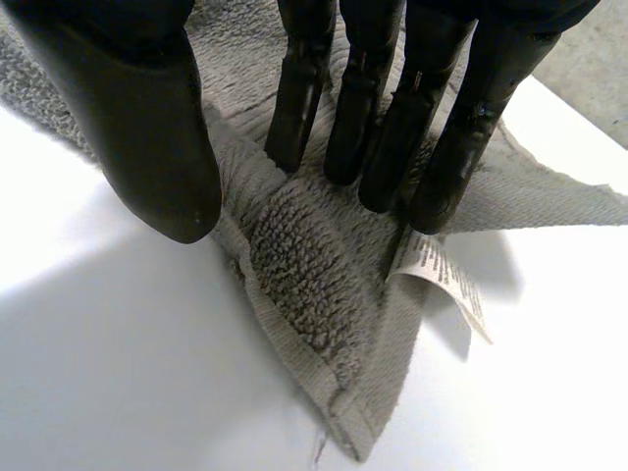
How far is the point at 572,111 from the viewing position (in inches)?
20.86

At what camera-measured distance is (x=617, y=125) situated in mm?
526

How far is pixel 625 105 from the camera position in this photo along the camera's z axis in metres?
0.514

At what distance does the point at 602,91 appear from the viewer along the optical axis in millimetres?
521

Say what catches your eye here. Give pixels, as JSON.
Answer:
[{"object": "towel", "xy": [305, 266]}, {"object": "white printed care label", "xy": [444, 278]}]

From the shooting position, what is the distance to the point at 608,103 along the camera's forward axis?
0.523m

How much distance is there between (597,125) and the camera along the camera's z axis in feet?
1.762
